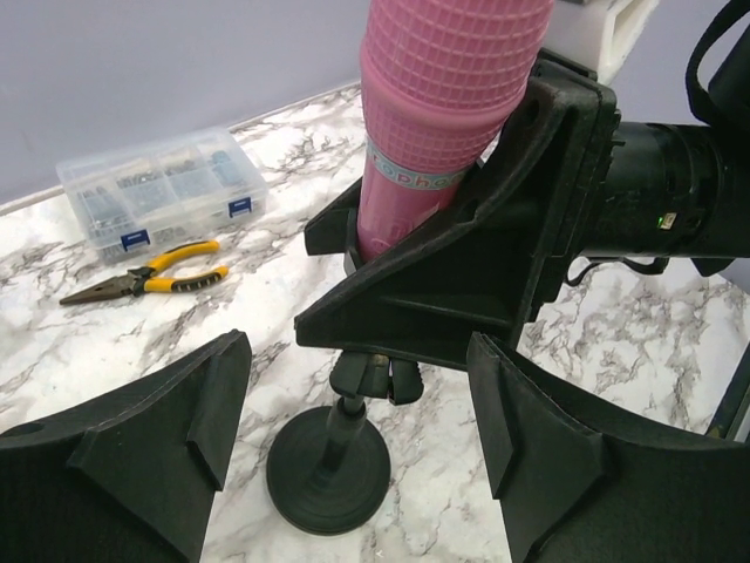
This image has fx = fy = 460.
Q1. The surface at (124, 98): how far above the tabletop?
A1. Its height is 7.8 cm.

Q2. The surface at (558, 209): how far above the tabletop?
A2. Its height is 34.7 cm.

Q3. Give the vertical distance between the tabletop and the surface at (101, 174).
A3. Its height is 4.3 cm.

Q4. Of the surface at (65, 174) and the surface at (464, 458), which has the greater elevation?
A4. The surface at (65, 174) is higher.

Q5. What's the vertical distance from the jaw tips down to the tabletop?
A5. The tips are 29.9 cm up.

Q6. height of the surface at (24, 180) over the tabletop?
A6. Its height is 1.6 cm.

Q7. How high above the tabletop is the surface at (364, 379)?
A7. It's 24.9 cm up.

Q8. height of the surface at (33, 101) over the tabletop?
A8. It's 10.1 cm up.

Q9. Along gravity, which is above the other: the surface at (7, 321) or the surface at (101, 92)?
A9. The surface at (101, 92) is higher.

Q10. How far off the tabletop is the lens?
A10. The camera is at 42.9 cm.

